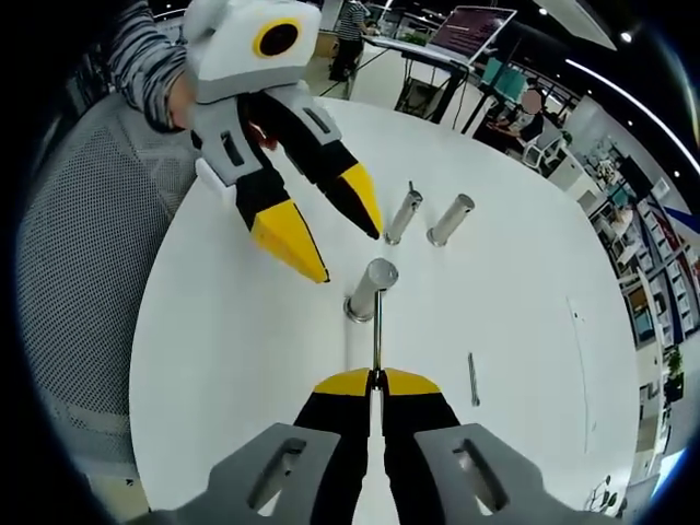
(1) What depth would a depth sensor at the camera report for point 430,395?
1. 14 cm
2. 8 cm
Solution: 2
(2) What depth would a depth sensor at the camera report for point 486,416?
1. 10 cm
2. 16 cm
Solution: 2
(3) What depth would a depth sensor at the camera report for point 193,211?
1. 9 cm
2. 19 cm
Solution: 2
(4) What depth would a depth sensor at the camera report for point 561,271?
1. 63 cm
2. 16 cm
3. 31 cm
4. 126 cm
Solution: 3
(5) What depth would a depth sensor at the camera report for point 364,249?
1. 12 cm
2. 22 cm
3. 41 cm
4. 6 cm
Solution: 2
